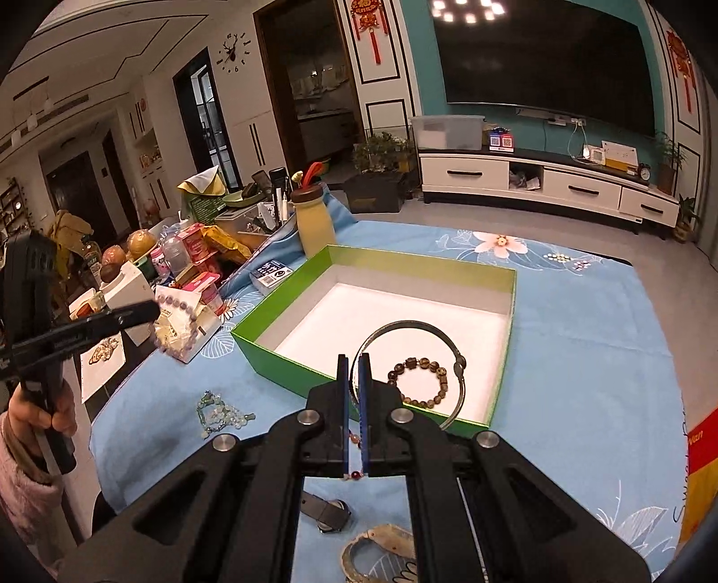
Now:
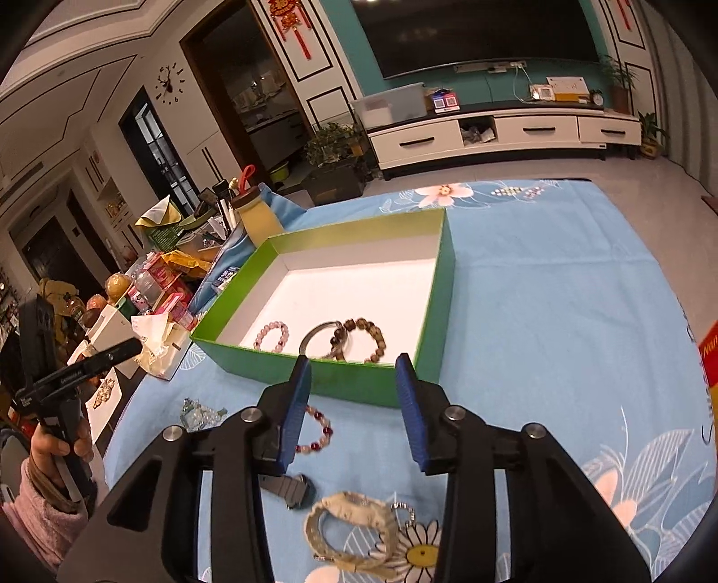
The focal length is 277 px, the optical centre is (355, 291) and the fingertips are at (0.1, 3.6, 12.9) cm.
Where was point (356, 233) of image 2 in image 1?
[420, 267]
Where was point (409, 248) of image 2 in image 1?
[475, 298]
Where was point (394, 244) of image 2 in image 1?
[458, 289]
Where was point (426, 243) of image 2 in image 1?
[494, 299]
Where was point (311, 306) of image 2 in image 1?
[361, 327]
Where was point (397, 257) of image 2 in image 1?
[457, 302]
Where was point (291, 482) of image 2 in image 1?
[326, 507]
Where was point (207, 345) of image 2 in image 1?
[243, 344]
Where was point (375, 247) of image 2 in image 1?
[437, 286]
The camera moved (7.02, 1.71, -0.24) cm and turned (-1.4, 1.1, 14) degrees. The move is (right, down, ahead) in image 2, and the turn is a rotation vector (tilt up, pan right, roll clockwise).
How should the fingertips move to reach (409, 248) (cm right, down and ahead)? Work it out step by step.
Match in image 1: (475, 298)
Lens distortion: too large to triangulate
Estimated depth ~ 34.7 cm
Right of the camera ~ 7.0 cm
Down from the camera ~ -5.6 cm
From the fingertips = (right, down, depth) - fingertips = (7.0, -5.6, 34.7) - (0.1, 3.6, 12.9) = (6.9, -9.2, 21.8) cm
Between the fingers? no
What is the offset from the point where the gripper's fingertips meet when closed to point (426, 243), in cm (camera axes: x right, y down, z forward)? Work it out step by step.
Match in image 1: (494, 299)
Lens distortion: too large to triangulate
Estimated depth ~ 33.2 cm
Right of the camera ~ 8.9 cm
Down from the camera ~ -6.0 cm
From the fingertips = (right, down, depth) - fingertips = (8.9, -6.0, 33.2) - (0.1, 3.6, 12.9) = (8.8, -9.6, 20.3) cm
Between the fingers? no
